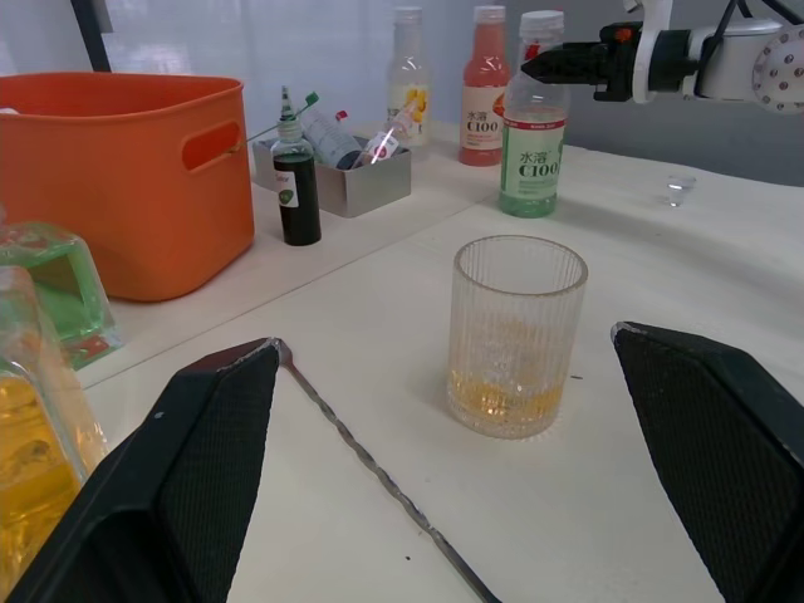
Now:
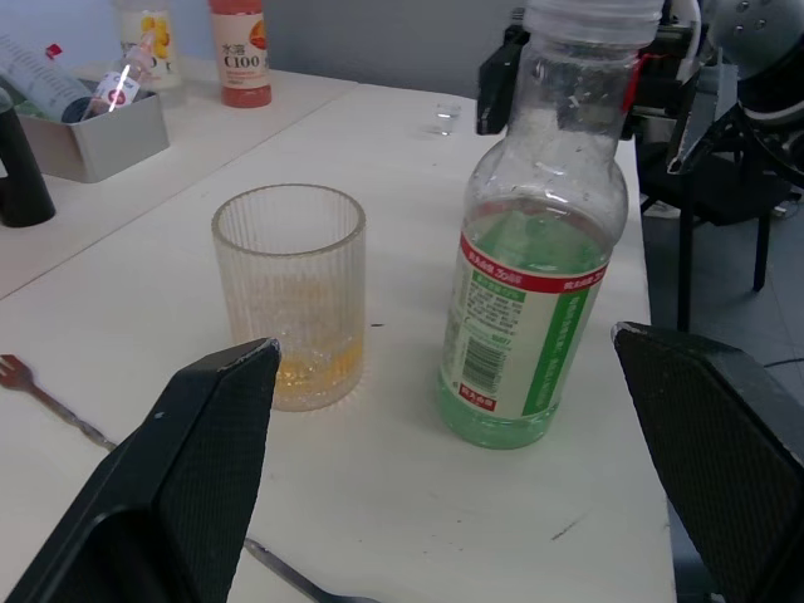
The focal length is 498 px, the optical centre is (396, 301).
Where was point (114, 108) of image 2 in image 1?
[376, 160]
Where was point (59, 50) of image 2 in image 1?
[345, 115]
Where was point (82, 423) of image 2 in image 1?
[321, 401]
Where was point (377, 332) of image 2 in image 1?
[575, 383]
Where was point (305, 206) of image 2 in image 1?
[532, 257]
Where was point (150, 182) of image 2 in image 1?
[392, 222]
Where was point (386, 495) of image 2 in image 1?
[563, 534]
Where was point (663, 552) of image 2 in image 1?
out of view
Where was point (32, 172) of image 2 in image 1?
[313, 205]
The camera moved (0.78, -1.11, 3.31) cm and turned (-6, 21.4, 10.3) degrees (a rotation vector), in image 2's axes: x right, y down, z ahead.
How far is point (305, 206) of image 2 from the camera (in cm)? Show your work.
Match in image 1: (532, 257)
Lens distortion: small
With the camera's turn undone = (532, 257) rotated by (6, -21.4, -10.3) degrees = (329, 199)
Parallax in x = 329 - 305 = 24 px
Pixels from centre = 329 - 396 = -67 px
Depth = (focal length × move right - pixels from centre × move ahead) / parallax = (498 × 0.78 - (-67) × 3.31) / 24 = (388.44 - (-221.77)) / 24 = 610.21 / 24 = 25.4 cm
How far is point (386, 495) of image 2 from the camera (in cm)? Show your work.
Match in image 1: (563, 534)
Lens distortion: small
With the camera's turn undone = (563, 534) rotated by (6, -21.4, -10.3) degrees = (400, 447)
Parallax in y = 447 - 495 = -48 px
Pixels from centre = 447 - 301 = 146 px
Depth = (focal length × move down - pixels from centre × move ahead) / parallax = (498 × (-1.11) - 146 × 3.31) / (-48) = (-552.78 - 483.26) / (-48) = -1036.04 / (-48) = 21.6 cm
